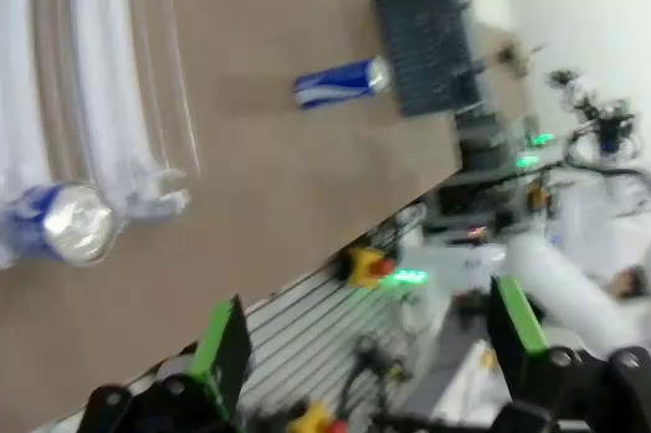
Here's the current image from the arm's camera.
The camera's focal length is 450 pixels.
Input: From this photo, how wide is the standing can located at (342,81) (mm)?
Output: I'd say 47 millimetres.
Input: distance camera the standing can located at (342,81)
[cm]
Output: It's 60.3 centimetres away.
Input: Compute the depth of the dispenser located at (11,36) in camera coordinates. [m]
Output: Around 0.299 metres.
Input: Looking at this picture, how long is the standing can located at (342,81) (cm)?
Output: Around 14.6 centimetres long.
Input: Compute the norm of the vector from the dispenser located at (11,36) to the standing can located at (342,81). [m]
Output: I'd say 0.415 metres.
